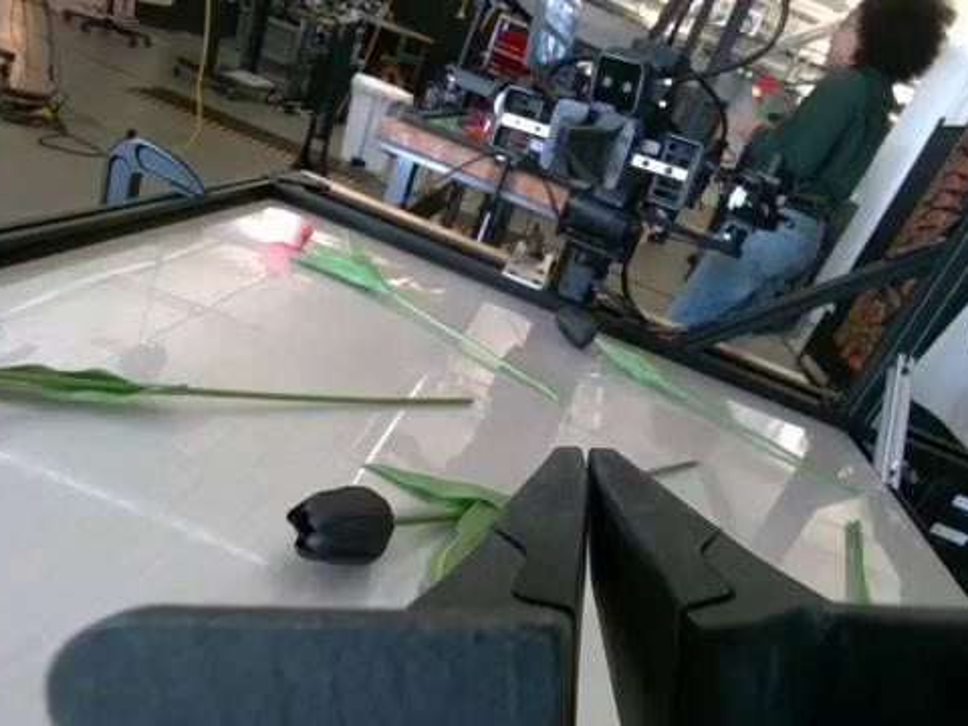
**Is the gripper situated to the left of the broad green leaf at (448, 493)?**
no

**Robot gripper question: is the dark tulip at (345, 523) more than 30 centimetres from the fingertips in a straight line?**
no

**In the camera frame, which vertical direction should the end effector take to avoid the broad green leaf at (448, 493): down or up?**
up

